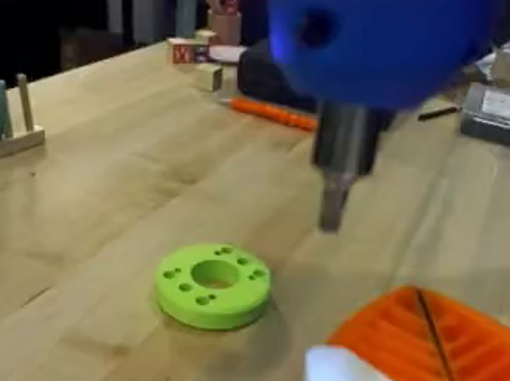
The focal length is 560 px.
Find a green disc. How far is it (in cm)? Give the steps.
Location: (213, 278)
Edges: (155, 287), (270, 287)
Apparent size = 270 - 155 = 115 px
True size ≈ 8.5 cm
Distance = focal length * true size / apparent size = 560 * 8.5 / 115 = 41.4 cm
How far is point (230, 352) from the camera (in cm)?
39.4
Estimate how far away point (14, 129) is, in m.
0.619
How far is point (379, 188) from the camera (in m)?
0.636
